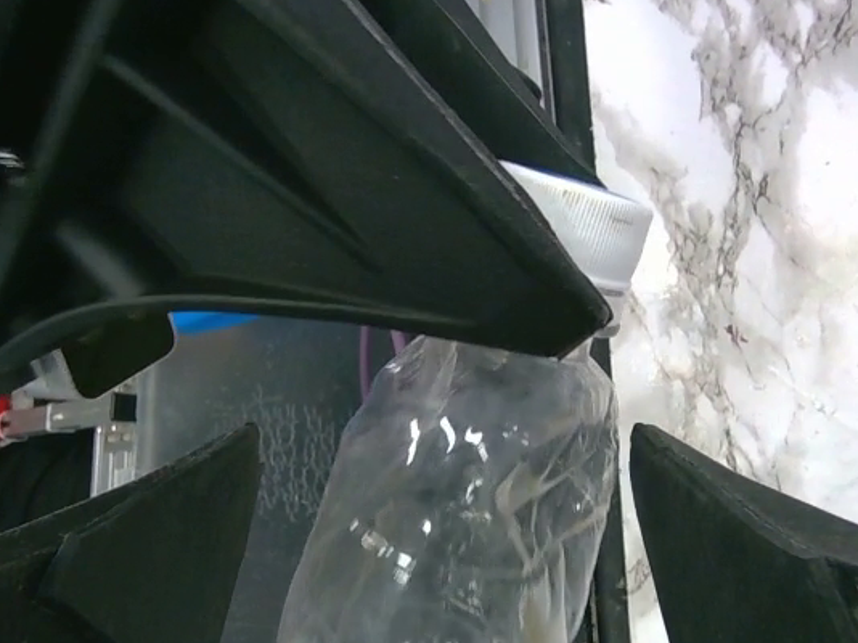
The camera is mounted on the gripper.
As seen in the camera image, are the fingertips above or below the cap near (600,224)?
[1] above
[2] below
[2]
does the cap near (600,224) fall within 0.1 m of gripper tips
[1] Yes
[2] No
[1]
